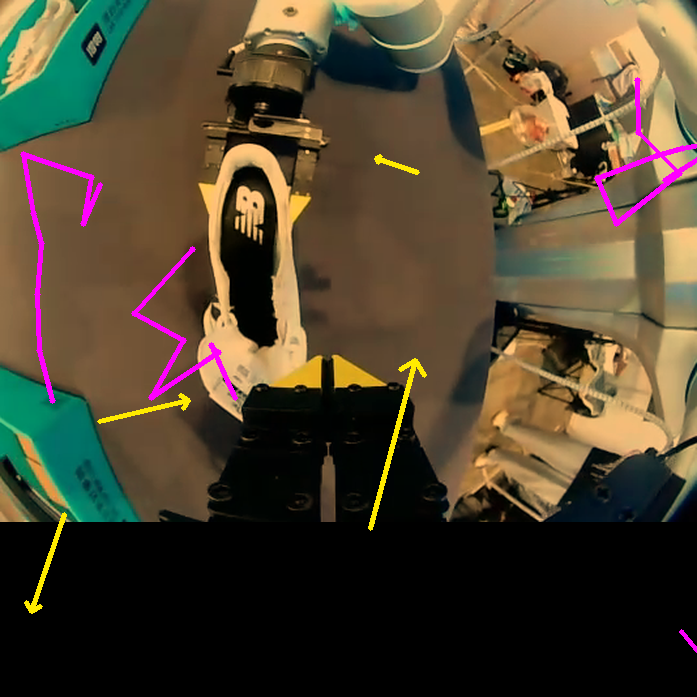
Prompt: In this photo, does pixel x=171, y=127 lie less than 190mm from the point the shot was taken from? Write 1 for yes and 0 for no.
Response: 0

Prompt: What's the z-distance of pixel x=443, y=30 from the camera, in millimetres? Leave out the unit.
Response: 232

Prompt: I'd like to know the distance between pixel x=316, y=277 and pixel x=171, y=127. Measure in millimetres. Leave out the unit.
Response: 275

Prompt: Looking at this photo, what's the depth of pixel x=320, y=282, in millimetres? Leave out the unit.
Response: 326

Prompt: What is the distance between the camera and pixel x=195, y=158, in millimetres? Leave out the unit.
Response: 283

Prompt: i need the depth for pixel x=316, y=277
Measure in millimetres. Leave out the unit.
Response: 325

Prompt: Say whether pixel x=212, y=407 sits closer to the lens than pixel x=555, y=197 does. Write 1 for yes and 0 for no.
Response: 1

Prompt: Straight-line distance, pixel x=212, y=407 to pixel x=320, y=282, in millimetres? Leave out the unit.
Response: 214

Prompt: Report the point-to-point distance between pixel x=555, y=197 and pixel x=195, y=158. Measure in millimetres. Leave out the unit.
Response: 1259

